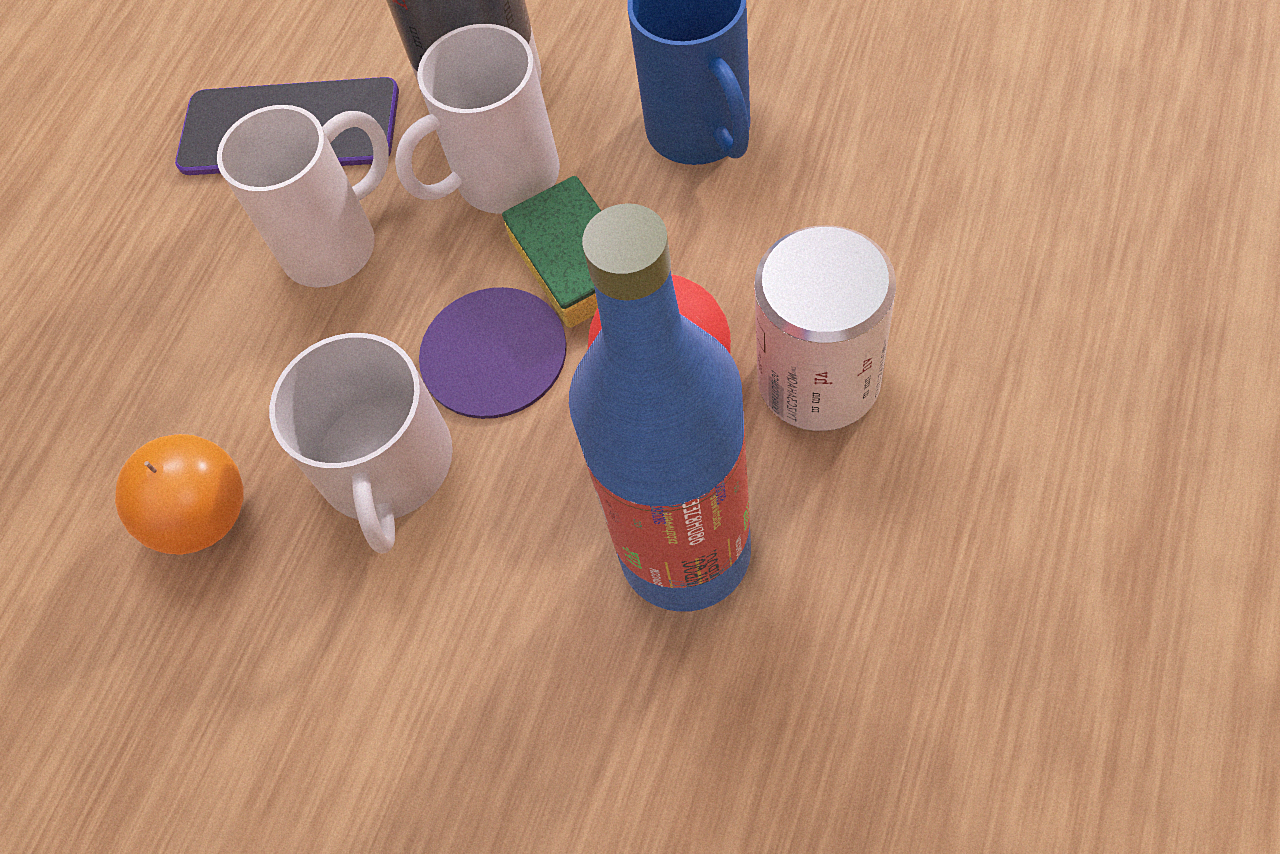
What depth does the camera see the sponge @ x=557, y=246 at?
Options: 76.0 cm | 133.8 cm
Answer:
76.0 cm
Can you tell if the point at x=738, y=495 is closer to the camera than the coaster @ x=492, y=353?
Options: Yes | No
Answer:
Yes
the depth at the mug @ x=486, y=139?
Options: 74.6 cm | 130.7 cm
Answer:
74.6 cm
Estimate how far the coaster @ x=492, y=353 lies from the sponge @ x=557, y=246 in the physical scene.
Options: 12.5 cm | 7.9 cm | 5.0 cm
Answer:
7.9 cm
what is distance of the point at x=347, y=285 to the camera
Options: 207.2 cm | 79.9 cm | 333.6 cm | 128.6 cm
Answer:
79.9 cm
